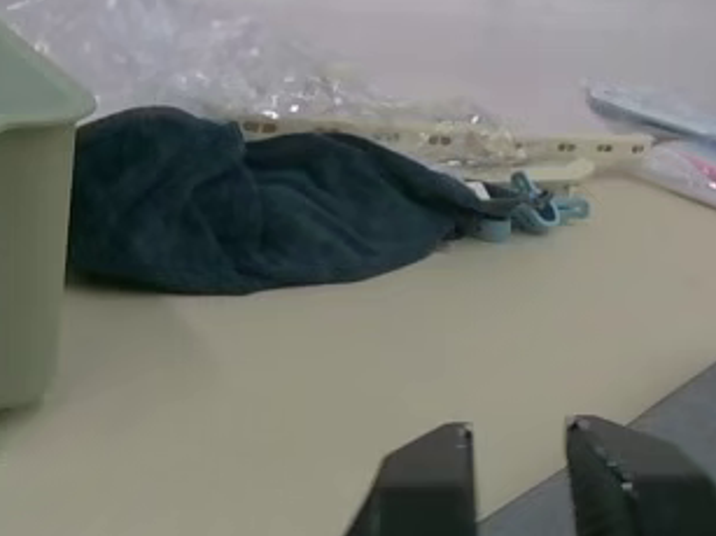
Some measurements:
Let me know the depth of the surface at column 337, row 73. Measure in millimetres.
581 mm

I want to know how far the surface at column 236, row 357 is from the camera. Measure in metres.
0.385 m

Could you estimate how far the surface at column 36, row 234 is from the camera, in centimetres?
27.2 cm

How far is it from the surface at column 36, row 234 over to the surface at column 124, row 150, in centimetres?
14.5 cm

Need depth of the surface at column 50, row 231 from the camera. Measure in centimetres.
27.5 cm

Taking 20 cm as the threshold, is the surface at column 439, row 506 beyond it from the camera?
No

